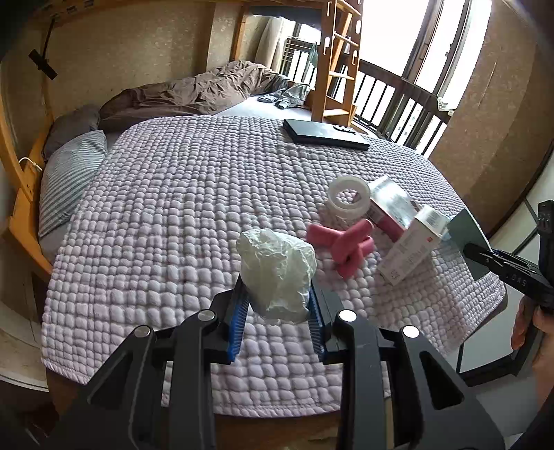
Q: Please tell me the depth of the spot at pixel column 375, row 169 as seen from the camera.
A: 34 cm
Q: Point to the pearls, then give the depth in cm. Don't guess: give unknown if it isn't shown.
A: unknown
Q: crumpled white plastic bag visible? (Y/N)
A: Y
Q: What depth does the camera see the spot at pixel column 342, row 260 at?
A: 17 cm
